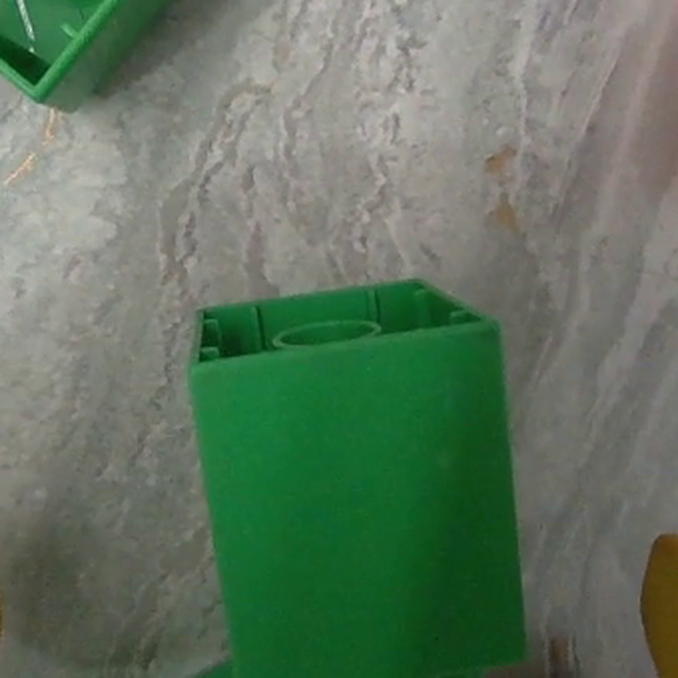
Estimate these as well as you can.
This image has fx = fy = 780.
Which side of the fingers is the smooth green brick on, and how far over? Right by 0.1 in.
